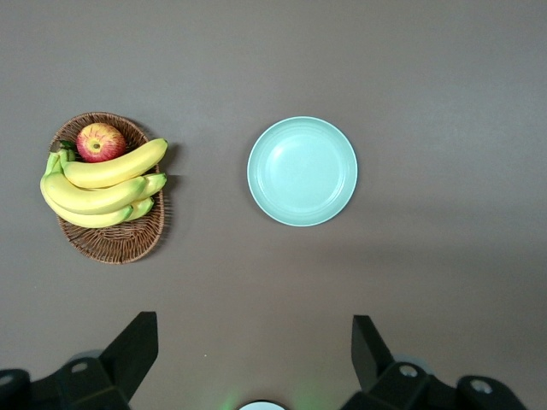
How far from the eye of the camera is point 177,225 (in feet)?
2.112

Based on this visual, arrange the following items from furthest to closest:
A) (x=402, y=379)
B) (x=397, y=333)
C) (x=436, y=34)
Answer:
(x=397, y=333) → (x=436, y=34) → (x=402, y=379)

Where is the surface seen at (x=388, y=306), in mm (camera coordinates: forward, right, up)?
(665, 226, -197)

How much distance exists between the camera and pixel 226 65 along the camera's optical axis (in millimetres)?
594

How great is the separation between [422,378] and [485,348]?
73.3 centimetres

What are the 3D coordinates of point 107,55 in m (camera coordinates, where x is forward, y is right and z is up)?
(0.592, -0.305, 0.277)

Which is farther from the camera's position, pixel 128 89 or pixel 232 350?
pixel 232 350

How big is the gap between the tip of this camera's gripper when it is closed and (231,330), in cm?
55.4

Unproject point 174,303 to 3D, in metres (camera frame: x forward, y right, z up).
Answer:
(0.671, -0.206, -0.193)

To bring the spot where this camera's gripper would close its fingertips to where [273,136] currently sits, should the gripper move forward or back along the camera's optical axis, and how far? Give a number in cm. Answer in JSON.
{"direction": "forward", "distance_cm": 43.9}

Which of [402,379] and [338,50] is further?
[338,50]

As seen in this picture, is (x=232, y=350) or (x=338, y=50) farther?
(x=232, y=350)

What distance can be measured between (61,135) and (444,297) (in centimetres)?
78.4

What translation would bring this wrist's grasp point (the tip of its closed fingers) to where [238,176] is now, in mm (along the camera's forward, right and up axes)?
(462, -62, 123)

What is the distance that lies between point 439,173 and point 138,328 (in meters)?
0.618

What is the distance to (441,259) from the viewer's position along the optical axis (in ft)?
2.121

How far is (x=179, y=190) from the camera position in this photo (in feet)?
2.075

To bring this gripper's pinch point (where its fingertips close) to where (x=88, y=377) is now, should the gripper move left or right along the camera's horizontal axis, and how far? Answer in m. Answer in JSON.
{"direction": "left", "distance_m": 0.046}

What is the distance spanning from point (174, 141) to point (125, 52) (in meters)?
0.178

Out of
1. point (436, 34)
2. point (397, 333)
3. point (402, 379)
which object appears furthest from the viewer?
point (397, 333)

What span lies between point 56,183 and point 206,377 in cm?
47.9

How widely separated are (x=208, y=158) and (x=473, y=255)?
1.789ft

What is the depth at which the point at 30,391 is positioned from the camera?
0.325 ft

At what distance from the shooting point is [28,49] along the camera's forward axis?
59.2 centimetres

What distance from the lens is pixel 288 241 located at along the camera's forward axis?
2.117 ft

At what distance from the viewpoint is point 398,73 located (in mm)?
591

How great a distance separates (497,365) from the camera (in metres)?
0.683
